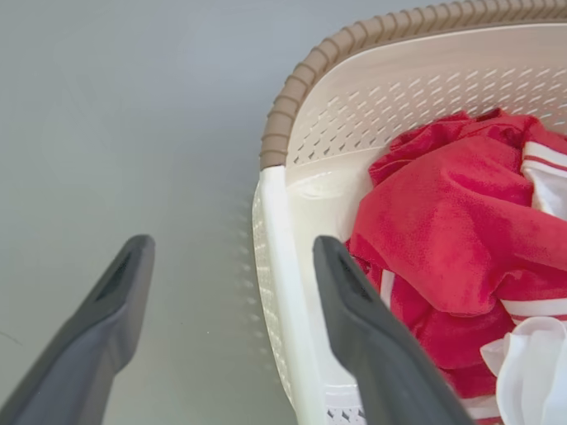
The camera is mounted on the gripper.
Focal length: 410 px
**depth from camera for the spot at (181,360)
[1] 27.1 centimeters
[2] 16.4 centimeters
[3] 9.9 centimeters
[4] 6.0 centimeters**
1

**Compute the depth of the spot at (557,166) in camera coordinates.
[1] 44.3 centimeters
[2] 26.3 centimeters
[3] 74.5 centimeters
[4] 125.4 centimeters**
2

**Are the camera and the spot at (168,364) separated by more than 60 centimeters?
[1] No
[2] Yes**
1

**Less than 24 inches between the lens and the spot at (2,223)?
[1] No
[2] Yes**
2

